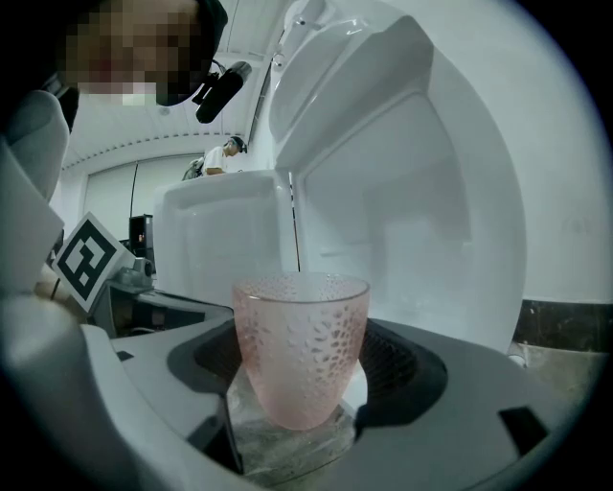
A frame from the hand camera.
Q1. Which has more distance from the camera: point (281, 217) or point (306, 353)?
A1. point (281, 217)

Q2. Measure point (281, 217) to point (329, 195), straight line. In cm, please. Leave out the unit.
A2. 10.6

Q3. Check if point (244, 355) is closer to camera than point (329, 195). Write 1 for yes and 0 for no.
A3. 1

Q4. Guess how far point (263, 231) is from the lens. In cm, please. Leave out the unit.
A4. 28.7

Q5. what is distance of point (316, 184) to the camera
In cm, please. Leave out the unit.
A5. 25.9

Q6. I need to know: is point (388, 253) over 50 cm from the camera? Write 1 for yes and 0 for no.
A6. 0

